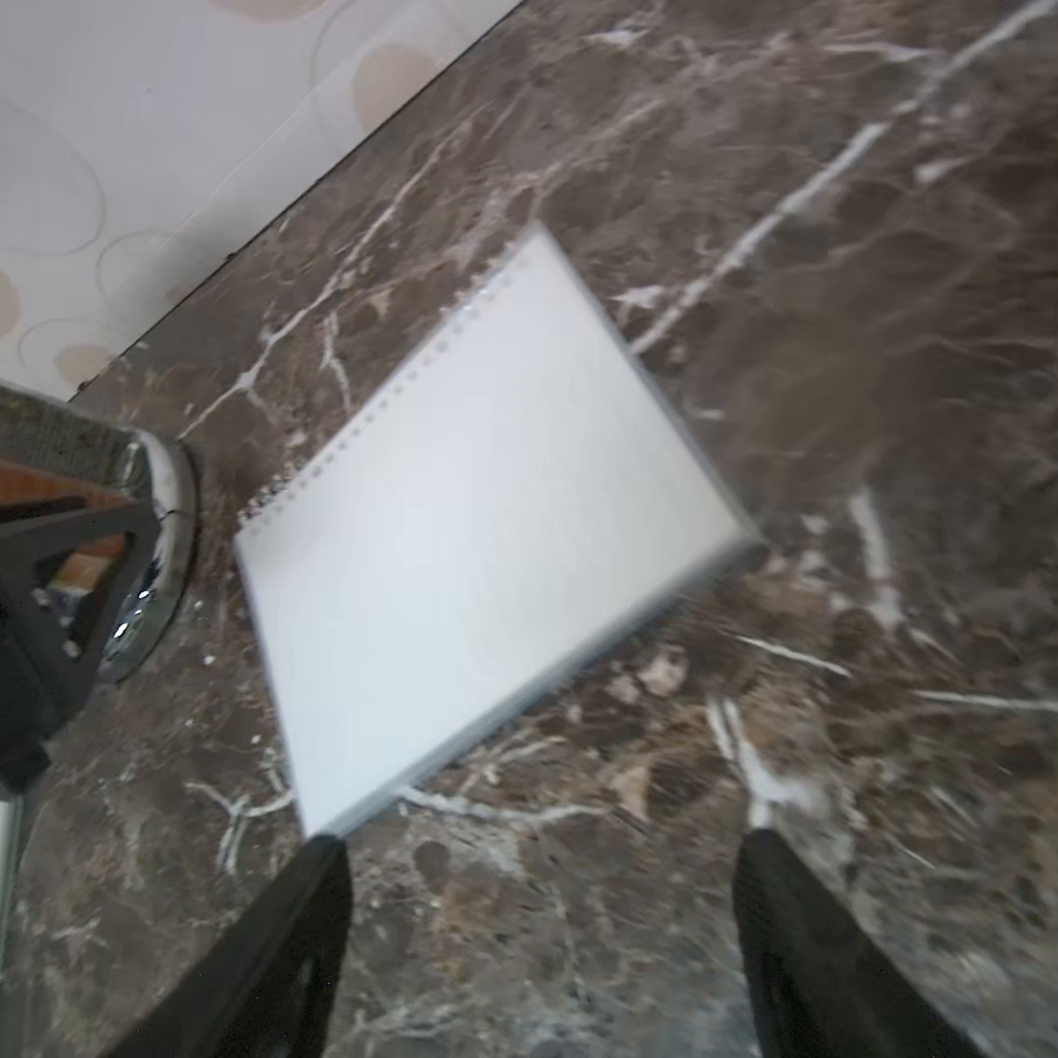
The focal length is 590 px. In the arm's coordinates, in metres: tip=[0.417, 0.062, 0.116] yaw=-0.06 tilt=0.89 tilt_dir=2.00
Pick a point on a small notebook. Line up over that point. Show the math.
Small notebook: pixel (507, 512)
Spot straight below the gripper: (711, 796)
Gap right in the image ≈ -0.072 m
Gap up in the image ≈ 0.093 m
Image right, in the arm's axes = (cos(yaw), sin(yaw)) = (cos(-0.06), sin(-0.06)) = (0.998, -0.060)
Image up, in the arm's axes = (-sin(yaw), cos(yaw)) = (0.060, 0.998)
Move = gap right · image right + gap up · image up = -0.072 · (0.998, -0.060) + 0.093 · (0.060, 0.998) = (-0.066, 0.097) m
New position = tip + move = (0.417, 0.062) + (-0.066, 0.097) = (0.351, 0.159) m
Distance to move = √((-0.066)² + 0.097²) = 0.117 m
Already lined up (within 0.02 m)? 0.117 ≥ 0.02, so no
